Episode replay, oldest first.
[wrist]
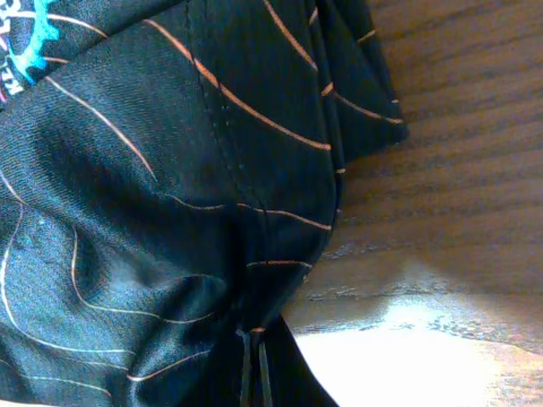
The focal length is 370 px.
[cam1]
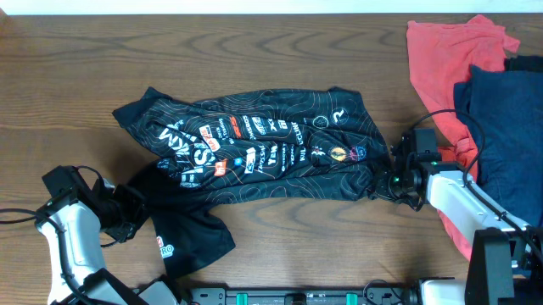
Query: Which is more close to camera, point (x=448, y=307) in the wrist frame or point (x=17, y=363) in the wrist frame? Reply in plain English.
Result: In the comparison between point (x=448, y=307) in the wrist frame and point (x=17, y=363) in the wrist frame, the closer to the camera is point (x=448, y=307) in the wrist frame.
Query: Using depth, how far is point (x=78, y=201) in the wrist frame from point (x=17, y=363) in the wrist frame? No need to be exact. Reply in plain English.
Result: As the crow flies, point (x=78, y=201) in the wrist frame to point (x=17, y=363) in the wrist frame is 8 centimeters.
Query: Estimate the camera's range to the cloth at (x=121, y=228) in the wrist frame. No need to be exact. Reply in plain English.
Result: The range from the camera to the cloth at (x=121, y=228) in the wrist frame is 9 centimeters.
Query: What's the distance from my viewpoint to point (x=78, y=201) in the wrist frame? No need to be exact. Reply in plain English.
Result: Seen from the camera, point (x=78, y=201) in the wrist frame lies at a depth of 9 centimeters.
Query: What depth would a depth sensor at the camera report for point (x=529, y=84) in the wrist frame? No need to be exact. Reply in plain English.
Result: Looking through the camera, point (x=529, y=84) in the wrist frame is about 7 centimeters away.
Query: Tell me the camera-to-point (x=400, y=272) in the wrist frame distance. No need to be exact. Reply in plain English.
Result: Point (x=400, y=272) in the wrist frame has a depth from the camera of 8 centimeters.
